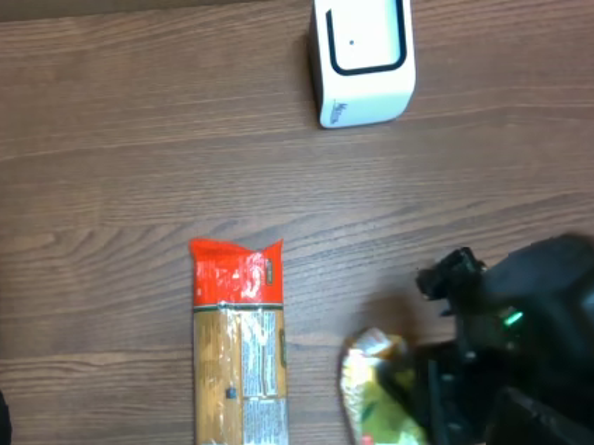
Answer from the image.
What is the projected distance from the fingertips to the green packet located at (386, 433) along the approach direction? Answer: around 217 millimetres
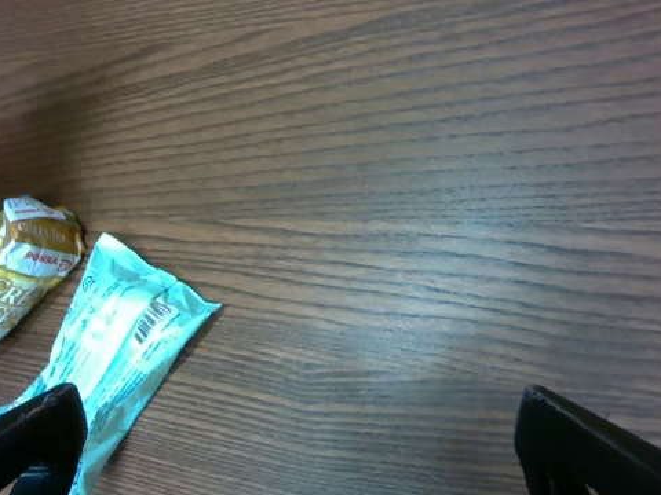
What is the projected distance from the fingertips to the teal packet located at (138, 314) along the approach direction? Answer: around 125 millimetres
